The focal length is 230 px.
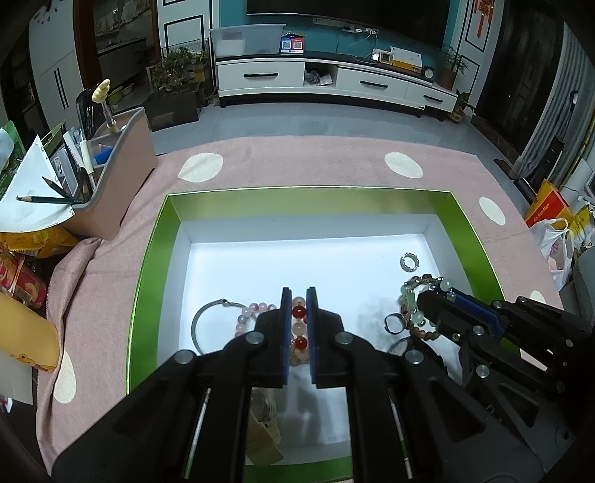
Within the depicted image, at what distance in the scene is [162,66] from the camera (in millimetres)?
1071

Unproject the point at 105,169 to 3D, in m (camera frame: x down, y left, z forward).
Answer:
(-0.077, 0.226, 0.190)

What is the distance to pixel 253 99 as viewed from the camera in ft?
4.724

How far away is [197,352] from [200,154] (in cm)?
28.3

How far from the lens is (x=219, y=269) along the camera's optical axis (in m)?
0.211

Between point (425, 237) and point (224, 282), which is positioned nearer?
point (224, 282)

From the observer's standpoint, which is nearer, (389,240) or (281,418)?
(281,418)

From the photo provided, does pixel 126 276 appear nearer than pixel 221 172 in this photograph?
Yes

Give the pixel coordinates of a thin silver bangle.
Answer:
(201, 323)

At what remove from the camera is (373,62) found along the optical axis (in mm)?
1338

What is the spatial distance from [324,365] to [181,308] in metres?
0.163

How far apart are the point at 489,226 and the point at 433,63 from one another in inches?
85.19

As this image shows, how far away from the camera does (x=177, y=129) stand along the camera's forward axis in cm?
125.2

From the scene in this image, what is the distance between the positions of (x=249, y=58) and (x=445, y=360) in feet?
5.499

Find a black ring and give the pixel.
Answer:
[393, 323]

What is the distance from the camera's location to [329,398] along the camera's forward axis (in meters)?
0.148

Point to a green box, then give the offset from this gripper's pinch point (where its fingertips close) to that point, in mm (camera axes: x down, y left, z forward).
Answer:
(148, 260), offset (-17, 105, 6)

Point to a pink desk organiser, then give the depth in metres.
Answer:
(123,174), 0.228 metres

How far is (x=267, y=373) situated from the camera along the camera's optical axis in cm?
6.6

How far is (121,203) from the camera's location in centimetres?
23.5

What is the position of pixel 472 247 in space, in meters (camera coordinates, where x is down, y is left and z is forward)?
(0.011, -0.165, 0.169)
